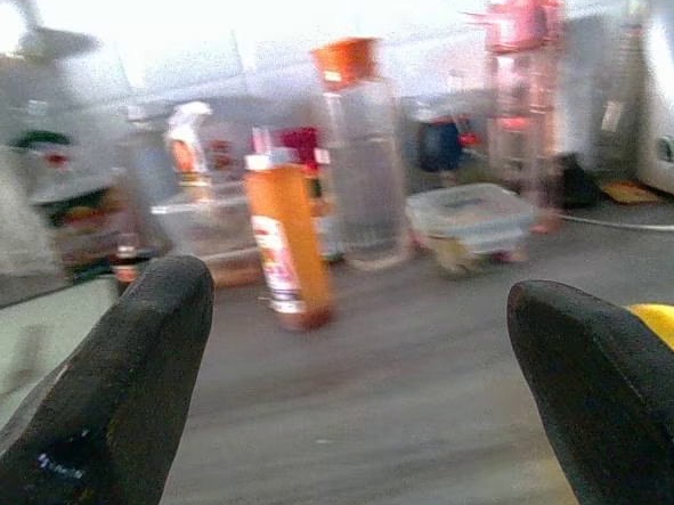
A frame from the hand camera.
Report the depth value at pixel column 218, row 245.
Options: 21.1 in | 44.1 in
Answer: 21.1 in
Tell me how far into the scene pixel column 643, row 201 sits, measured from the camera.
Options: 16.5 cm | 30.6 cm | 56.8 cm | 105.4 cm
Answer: 56.8 cm
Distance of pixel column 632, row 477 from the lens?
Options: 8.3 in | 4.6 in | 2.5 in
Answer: 2.5 in
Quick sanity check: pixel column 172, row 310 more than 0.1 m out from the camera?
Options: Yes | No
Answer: No
